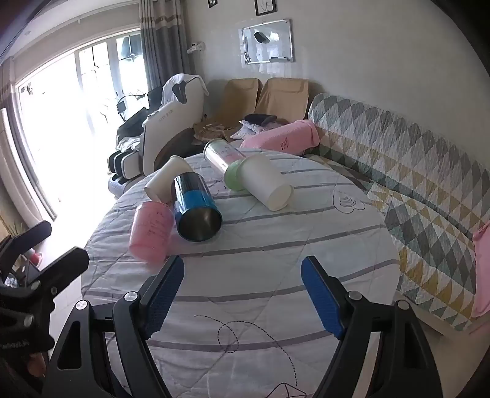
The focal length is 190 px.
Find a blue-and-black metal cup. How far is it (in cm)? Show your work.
Position in the image: (198, 216)
Edges: (175, 216), (212, 198)
Size in the image = sqrt((212 - 175)^2 + (216 - 198)^2) = 41 px
Physical size ≈ 5.8 cm
Depth = focal length * physical size / size in the image = 190 * 5.8 / 41 = 26.9 cm
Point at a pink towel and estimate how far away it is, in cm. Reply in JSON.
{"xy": [295, 137], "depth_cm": 107.3}
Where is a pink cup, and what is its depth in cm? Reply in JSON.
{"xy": [153, 221], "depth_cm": 22.9}
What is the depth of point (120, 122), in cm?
170.5
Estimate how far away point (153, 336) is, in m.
0.157
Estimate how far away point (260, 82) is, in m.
1.559
